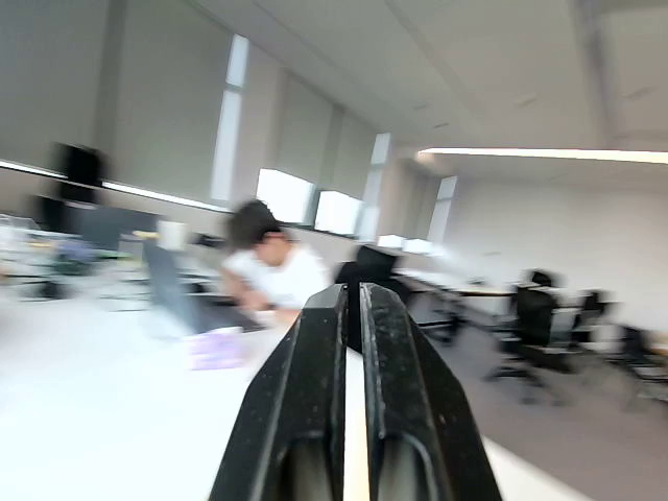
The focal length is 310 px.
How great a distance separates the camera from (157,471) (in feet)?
1.42

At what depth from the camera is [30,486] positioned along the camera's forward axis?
37.0cm

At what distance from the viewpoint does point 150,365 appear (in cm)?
67.0

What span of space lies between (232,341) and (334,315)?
720mm

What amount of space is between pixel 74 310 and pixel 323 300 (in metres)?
1.04

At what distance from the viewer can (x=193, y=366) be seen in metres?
0.70

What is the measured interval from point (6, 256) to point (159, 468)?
103.3 cm

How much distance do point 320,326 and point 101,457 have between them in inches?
21.59

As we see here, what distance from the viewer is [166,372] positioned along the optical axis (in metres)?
0.66

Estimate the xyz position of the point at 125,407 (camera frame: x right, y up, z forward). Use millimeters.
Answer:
(-373, -231, 539)

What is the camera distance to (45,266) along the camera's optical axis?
3.303 feet

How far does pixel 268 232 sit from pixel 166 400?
649 millimetres

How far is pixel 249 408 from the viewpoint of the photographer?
0.189ft

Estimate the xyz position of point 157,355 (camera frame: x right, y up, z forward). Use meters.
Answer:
(-0.422, -0.188, 0.711)

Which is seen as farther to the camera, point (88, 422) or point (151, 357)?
point (151, 357)

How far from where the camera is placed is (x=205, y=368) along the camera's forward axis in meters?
0.70

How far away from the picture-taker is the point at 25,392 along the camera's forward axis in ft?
1.70

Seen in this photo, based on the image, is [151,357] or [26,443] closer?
[26,443]

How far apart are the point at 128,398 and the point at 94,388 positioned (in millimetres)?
66

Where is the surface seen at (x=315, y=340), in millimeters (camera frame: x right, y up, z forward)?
(-6, -15, 67)
